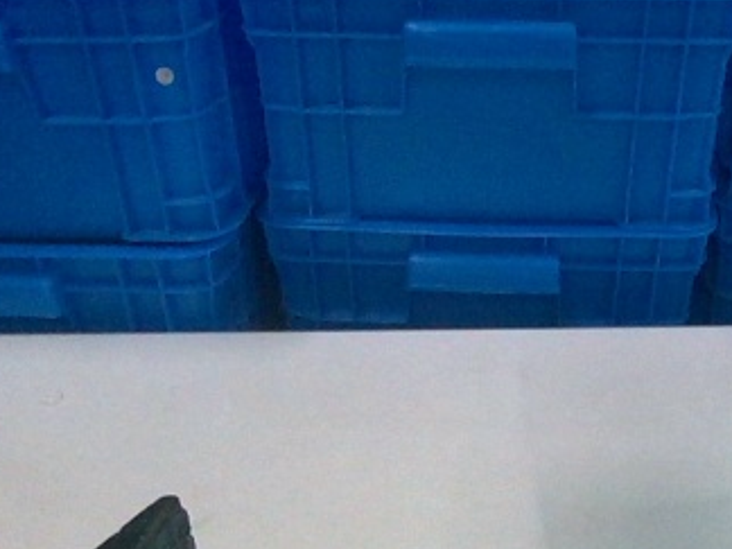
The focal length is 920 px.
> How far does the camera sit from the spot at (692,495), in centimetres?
approx. 44.4 cm
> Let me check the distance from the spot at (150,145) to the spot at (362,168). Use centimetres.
approx. 13.2 cm
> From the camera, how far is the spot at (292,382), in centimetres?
approx. 56.1 cm
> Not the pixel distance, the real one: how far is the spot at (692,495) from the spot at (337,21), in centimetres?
approx. 34.3 cm
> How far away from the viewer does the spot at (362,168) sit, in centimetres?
approx. 61.3 cm
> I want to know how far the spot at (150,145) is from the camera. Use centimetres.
approx. 57.5 cm
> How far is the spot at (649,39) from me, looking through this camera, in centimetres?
approx. 53.9 cm
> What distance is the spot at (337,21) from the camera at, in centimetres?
approx. 56.4 cm
